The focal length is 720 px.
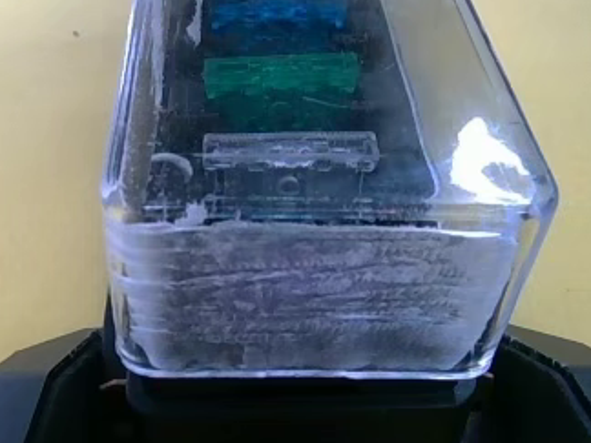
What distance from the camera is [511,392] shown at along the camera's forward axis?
8.4 centimetres

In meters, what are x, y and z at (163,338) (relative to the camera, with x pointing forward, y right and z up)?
(0.070, -0.013, -0.012)

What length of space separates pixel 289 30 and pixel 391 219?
1.79 inches

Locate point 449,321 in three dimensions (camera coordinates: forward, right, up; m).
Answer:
(0.073, 0.015, -0.010)

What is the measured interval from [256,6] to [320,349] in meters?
0.056

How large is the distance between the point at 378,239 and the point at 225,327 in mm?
17

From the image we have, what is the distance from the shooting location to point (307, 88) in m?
0.088

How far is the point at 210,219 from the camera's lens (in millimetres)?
65

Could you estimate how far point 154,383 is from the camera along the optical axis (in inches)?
2.90

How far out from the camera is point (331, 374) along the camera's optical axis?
0.075 metres

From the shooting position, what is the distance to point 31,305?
0.383ft

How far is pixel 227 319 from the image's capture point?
70 millimetres

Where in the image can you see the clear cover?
(312, 221)

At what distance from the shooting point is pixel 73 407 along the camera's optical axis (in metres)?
0.073

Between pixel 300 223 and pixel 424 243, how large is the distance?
0.012m
